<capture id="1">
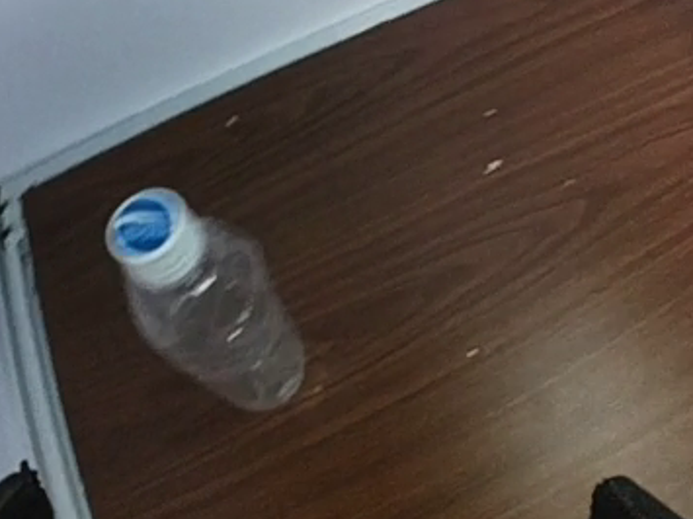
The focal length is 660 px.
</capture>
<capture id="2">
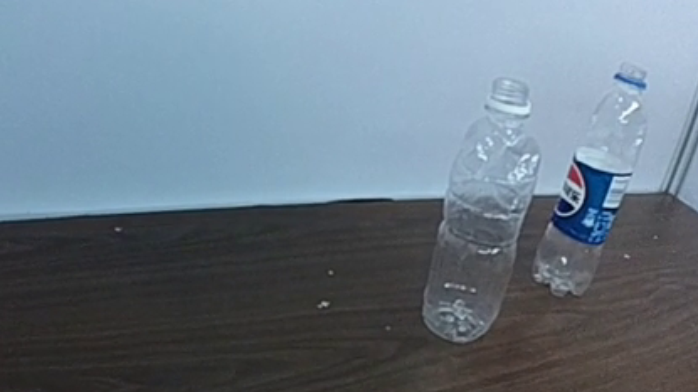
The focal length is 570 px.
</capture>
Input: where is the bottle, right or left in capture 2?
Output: Right
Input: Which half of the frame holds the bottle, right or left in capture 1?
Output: Left
